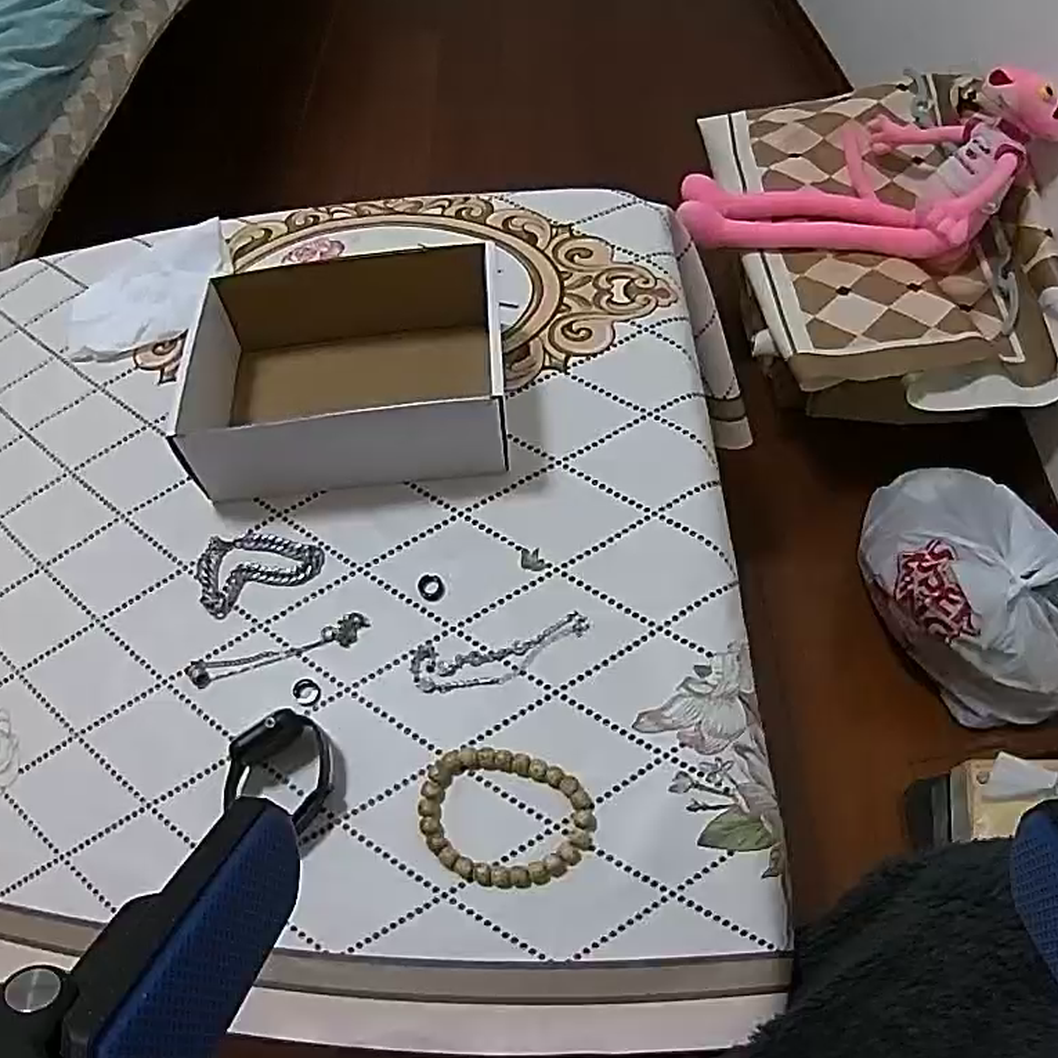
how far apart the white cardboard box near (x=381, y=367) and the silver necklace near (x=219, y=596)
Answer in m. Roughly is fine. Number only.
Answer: 0.17
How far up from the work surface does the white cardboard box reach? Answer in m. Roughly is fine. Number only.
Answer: 0.07
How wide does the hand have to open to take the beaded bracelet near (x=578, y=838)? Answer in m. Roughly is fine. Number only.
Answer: 0.08
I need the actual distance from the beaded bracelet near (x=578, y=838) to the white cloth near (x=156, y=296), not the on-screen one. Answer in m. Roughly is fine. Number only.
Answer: 0.47
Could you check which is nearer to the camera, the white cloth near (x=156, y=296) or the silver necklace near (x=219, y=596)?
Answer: silver necklace
